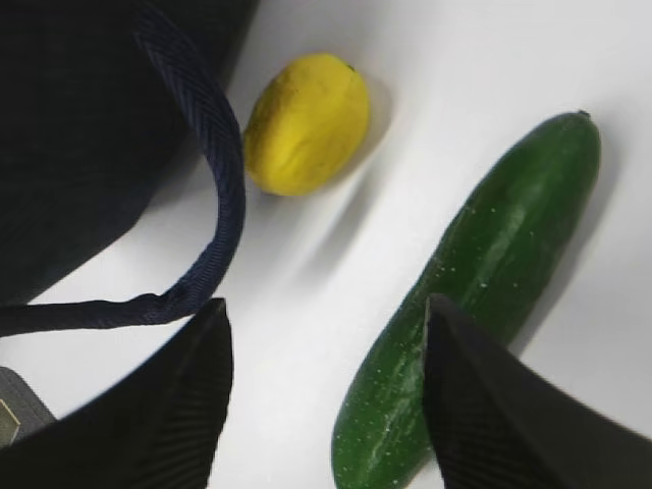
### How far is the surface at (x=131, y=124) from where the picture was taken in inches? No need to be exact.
9 inches.

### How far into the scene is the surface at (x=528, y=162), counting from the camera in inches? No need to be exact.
7 inches.

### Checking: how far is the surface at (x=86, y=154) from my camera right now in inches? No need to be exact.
8 inches.

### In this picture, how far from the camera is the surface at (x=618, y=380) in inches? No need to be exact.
8 inches.

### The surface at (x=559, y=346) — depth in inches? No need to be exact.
8 inches.

